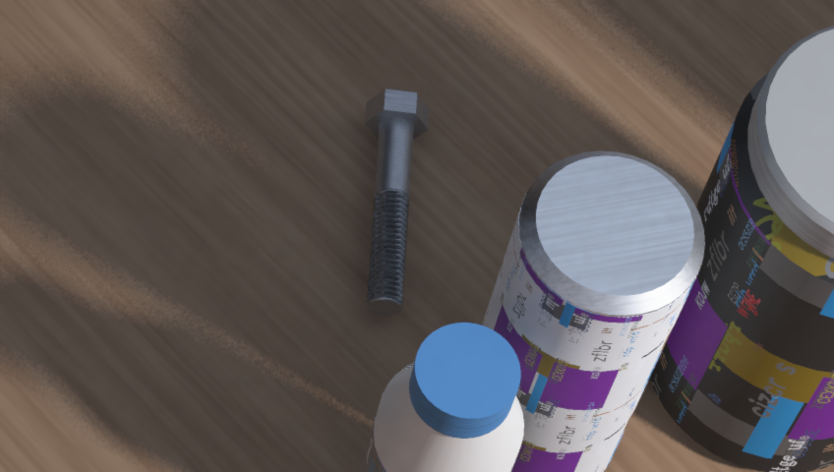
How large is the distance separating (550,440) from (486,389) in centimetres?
6.8

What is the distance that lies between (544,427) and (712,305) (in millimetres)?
63

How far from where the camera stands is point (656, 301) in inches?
28.45

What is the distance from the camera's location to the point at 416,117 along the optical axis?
87.9 cm

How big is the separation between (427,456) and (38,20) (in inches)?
9.67

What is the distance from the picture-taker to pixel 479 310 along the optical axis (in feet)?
2.837

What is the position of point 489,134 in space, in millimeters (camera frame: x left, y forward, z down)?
(-25, 899, -35)

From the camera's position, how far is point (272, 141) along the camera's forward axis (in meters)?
0.887

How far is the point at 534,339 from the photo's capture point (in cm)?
74.8

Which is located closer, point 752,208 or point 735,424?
point 752,208

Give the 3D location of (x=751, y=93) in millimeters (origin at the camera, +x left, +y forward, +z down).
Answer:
(-98, 765, -42)

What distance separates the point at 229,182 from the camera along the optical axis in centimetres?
87.6

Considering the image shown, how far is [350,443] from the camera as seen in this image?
0.835 meters

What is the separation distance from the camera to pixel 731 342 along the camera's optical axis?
79.1 centimetres

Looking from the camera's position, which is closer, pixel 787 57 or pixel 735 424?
pixel 787 57

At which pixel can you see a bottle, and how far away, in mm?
[450, 407], 725 mm

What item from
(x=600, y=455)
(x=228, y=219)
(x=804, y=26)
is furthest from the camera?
(x=804, y=26)

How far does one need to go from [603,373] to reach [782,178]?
77 mm
